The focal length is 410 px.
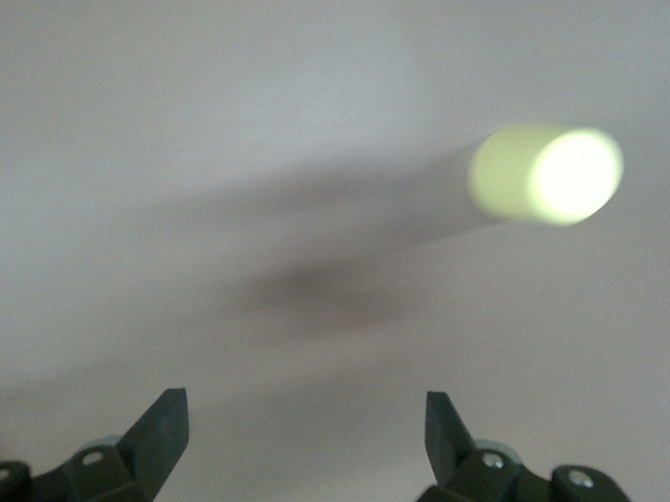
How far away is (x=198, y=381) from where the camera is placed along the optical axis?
0.366 m

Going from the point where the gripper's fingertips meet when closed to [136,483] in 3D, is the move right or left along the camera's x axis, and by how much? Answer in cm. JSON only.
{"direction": "left", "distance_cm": 3.5}

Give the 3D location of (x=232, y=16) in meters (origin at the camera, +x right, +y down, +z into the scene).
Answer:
(-0.078, -0.177, 0.300)

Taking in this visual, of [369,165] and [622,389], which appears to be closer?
[369,165]

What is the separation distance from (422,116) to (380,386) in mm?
241

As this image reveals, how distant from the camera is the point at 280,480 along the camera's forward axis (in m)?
0.394

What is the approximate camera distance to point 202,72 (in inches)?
12.12

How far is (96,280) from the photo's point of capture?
0.341 meters

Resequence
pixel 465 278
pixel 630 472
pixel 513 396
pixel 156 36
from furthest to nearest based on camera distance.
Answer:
1. pixel 630 472
2. pixel 513 396
3. pixel 465 278
4. pixel 156 36

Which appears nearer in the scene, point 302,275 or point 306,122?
point 306,122

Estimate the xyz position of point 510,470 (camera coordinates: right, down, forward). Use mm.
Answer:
(43, 55, 101)

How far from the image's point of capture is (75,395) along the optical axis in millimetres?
364

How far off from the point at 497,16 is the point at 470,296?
0.227m

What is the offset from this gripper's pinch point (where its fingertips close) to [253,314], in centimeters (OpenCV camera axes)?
(-6.2, -0.6, 19.0)

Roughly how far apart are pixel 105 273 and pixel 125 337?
0.059m

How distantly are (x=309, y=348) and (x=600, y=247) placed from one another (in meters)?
0.273

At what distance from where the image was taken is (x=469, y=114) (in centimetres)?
32.4

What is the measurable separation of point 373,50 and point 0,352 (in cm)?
40.6

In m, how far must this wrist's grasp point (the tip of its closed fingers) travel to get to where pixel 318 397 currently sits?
0.225

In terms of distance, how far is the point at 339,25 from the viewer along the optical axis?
0.305m

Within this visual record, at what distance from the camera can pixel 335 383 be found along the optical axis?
373 millimetres

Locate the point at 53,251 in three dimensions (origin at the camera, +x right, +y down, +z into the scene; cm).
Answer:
(-23.6, -0.1, 33.4)

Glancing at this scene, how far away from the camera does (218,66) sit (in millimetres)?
307

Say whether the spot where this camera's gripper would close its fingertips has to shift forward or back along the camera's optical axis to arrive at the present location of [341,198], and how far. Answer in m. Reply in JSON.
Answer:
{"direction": "forward", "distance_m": 0.171}

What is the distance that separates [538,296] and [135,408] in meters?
0.381

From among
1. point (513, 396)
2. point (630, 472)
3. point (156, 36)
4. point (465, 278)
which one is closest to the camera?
point (156, 36)
